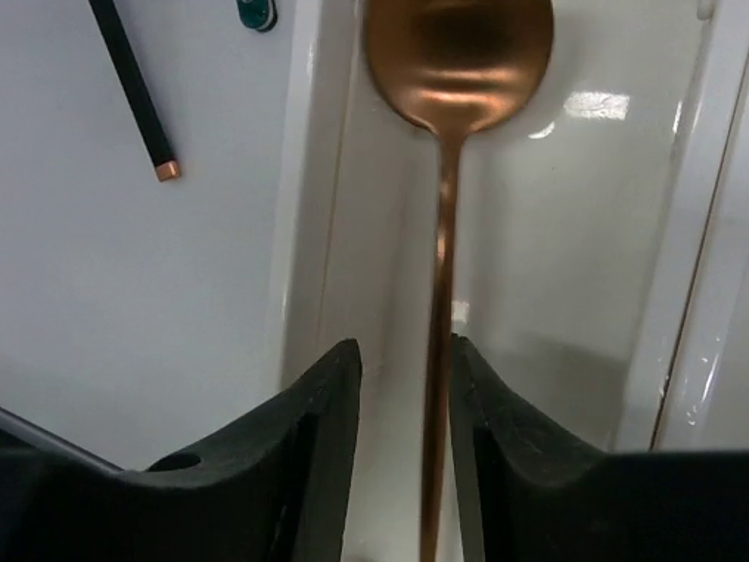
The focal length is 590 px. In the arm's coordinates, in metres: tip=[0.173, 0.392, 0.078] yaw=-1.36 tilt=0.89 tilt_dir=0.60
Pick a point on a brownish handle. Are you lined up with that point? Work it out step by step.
Brownish handle: pixel (440, 326)
Going straight down, the gripper lands at: (470, 328)
Offset right in the picture ≈ -0.001 m
Offset up in the picture ≈ 0.003 m
Picture right, in the arm's axes = (cos(yaw), sin(yaw)) = (cos(-1.36), sin(-1.36)) = (0.209, -0.978)
Picture up, in the arm's axes = (-sin(yaw), cos(yaw)) = (0.978, 0.209)
Move = offset right × picture right + offset up × picture up = -0.001 × (0.209, -0.978) + 0.003 × (0.978, 0.209) = (0.003, 0.002) m
Target = tip + move = (0.173, 0.392) + (0.003, 0.002) = (0.176, 0.394) m
Length of the move = √(0.003² + 0.002²) = 0.004 m
Lined up (within 0.02 m)? 0.004 < 0.02, so yes
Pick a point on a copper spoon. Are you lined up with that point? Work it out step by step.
Copper spoon: pixel (459, 9)
Going straight down, the gripper lands at: (470, 328)
Offset right in the picture ≈ 0.014 m
Offset up in the picture ≈ 0.087 m
Picture right, in the arm's axes = (cos(yaw), sin(yaw)) = (cos(-1.36), sin(-1.36)) = (0.209, -0.978)
Picture up, in the arm's axes = (-sin(yaw), cos(yaw)) = (0.978, 0.209)
Move = offset right × picture right + offset up × picture up = 0.014 × (0.209, -0.978) + 0.087 × (0.978, 0.209) = (0.088, 0.004) m
Target = tip + move = (0.173, 0.392) + (0.088, 0.004) = (0.261, 0.396) m
Length of the move = √(0.088² + 0.004²) = 0.088 m
Lined up (within 0.02 m)? 0.088 ≥ 0.02, so no
